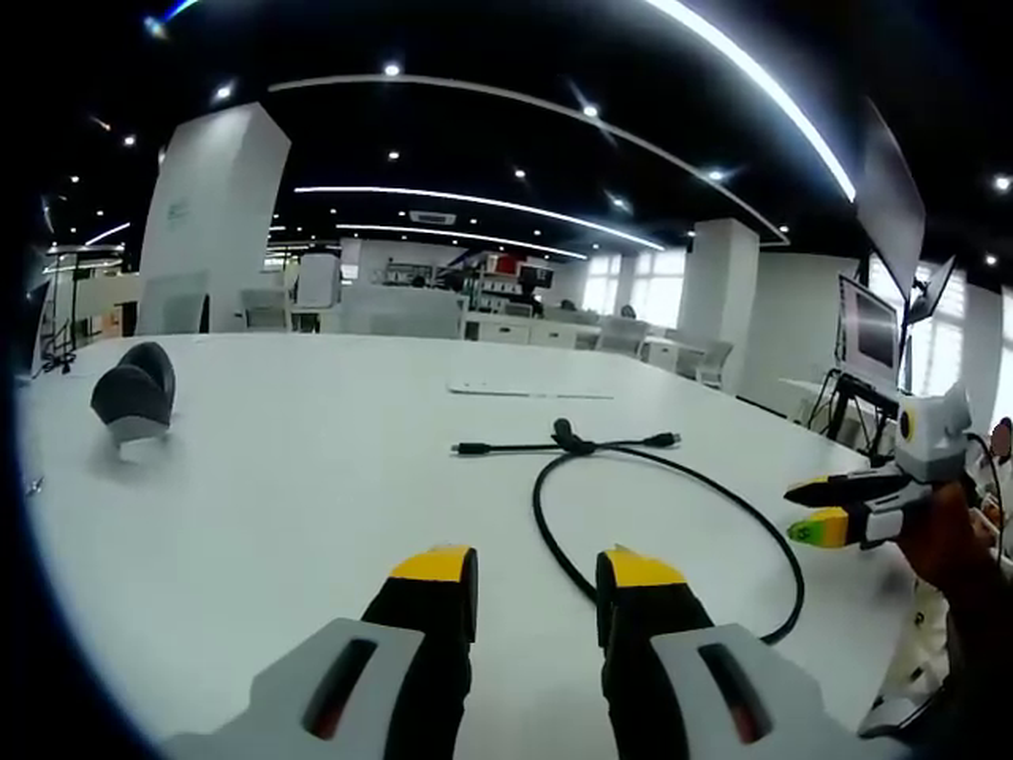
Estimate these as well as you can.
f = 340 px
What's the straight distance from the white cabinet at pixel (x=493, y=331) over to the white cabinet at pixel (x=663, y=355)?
67.9 in

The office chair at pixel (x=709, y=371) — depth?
131.8 in

